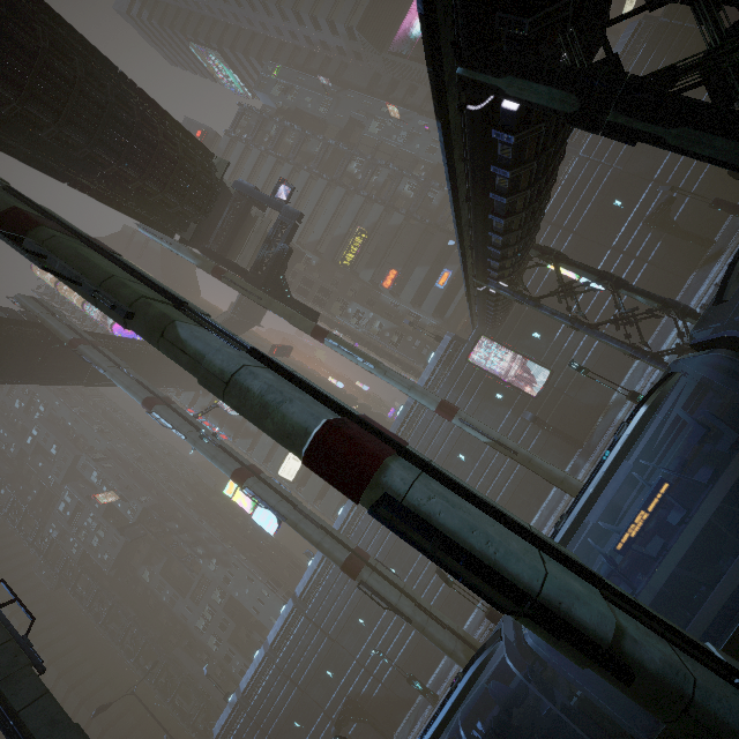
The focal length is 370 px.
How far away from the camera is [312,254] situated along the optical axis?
52.0 meters

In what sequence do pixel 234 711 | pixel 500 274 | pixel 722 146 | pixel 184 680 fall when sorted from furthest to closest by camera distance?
1. pixel 184 680
2. pixel 234 711
3. pixel 500 274
4. pixel 722 146

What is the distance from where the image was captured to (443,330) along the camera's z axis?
45531mm

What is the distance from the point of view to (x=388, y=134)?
49.9 m

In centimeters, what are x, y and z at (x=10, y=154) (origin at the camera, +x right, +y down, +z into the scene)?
(-1526, -917, 1573)

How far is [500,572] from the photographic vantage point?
479 centimetres

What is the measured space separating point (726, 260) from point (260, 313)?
149ft

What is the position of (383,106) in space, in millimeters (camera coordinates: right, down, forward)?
(1968, -35813, 50375)

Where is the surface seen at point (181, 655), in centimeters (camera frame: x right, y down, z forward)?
(-2772, 4222, 5459)

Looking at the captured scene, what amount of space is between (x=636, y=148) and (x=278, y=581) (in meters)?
65.5

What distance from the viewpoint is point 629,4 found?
53938 millimetres

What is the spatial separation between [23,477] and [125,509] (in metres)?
28.6

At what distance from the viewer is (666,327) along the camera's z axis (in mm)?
26766

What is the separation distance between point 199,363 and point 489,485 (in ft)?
97.9

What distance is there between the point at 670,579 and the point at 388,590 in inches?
581

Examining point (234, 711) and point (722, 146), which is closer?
point (722, 146)

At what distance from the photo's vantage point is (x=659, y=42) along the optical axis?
2995 cm

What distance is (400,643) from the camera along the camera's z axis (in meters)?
32.5

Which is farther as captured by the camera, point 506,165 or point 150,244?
point 150,244

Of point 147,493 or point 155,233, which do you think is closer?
point 155,233

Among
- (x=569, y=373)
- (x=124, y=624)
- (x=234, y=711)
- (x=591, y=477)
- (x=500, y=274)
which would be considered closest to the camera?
(x=591, y=477)

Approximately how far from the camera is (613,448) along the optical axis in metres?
9.07

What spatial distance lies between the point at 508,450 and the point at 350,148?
1803 inches
